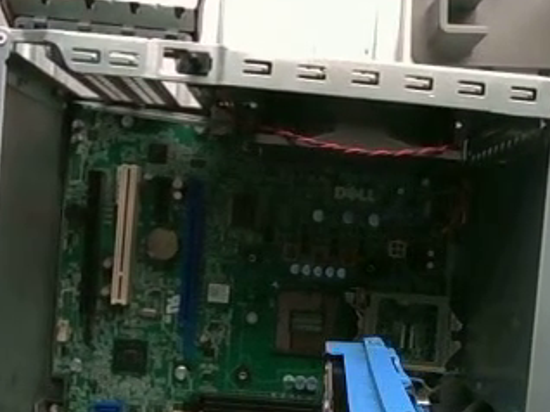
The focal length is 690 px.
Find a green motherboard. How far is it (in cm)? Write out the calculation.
Location: (222, 251)
Endpoints: (59, 293), (453, 331)
Size in the image = sqrt((453 - 59)^2 + (331 - 293)^2) = 396 px
True size: about 24.5 cm
Distance = focal length * true size / size in the image = 690 * 24.5 / 396 = 42.7 cm
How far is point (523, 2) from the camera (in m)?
0.445
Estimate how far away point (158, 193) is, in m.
0.423
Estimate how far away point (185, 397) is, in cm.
43.2
